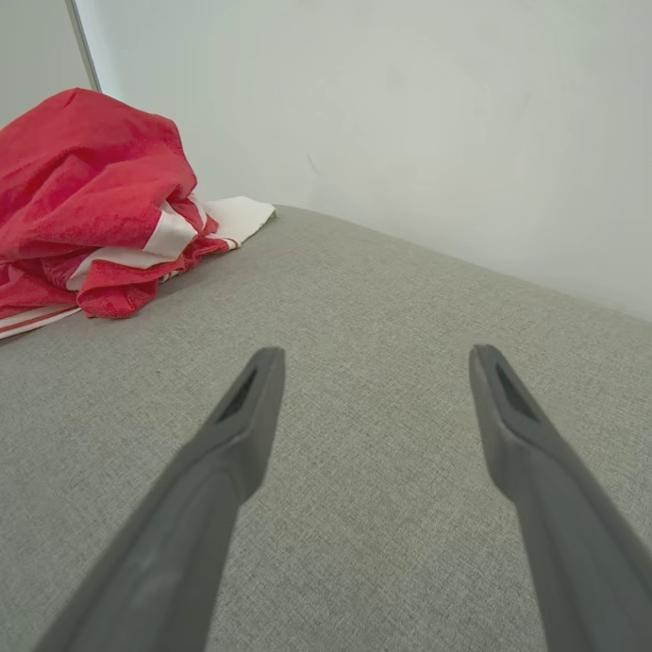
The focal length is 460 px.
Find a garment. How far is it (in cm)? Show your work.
Location: (73, 208)
Edges: (20, 116), (139, 310)
Apparent size = sqrt((139 - 20)^2 + (310 - 116)^2) = 228 px
Actual size ≈ 16.7 cm
Depth = focal length * actual size / apparent size = 460 * 16.7 / 228 = 33.7 cm
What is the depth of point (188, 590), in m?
0.061
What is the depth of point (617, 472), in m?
0.222
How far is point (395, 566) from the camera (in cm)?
18.8
